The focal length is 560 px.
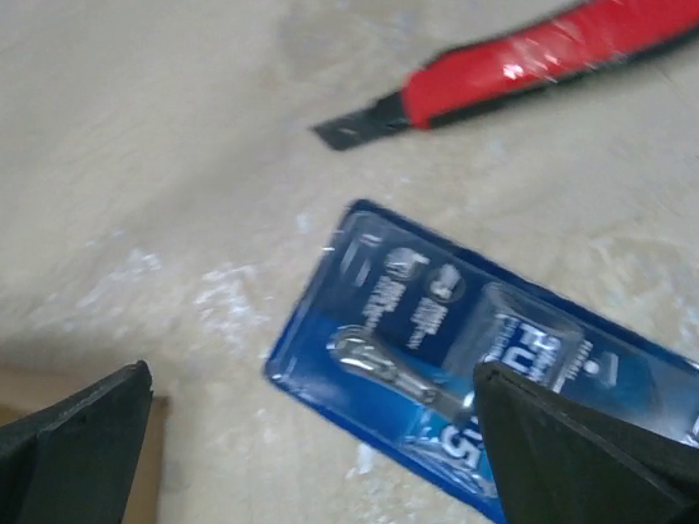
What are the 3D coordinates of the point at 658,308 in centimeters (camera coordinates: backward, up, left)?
(-24.4, -2.0, -13.3)

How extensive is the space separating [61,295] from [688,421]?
316mm

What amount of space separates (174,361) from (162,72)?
15.9 cm

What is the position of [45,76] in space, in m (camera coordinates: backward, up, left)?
(-0.319, 0.111, 0.181)

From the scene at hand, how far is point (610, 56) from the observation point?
9.30 inches

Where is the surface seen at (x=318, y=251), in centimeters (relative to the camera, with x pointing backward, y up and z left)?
(-27.7, 0.5, 1.6)

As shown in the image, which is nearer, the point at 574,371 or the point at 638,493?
the point at 638,493

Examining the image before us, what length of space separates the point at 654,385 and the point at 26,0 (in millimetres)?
399

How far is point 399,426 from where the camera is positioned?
0.853ft

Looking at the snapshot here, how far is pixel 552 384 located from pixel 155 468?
201 millimetres

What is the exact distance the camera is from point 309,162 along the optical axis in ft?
0.922

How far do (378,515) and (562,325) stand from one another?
123mm

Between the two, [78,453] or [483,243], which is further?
[483,243]

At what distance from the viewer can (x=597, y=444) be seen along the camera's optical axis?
0.087 meters

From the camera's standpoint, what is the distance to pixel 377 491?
0.263m

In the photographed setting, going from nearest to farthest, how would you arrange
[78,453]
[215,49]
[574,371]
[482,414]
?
[78,453] → [482,414] → [574,371] → [215,49]

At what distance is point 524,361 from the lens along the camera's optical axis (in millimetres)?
227

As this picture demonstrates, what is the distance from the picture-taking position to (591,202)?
0.829 feet

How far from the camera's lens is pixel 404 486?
0.261 metres

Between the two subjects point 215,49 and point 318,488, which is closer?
point 318,488

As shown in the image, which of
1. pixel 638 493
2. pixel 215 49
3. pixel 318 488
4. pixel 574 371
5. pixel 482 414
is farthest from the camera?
pixel 215 49

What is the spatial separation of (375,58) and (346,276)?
0.361 feet

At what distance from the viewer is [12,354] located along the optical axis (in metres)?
0.311
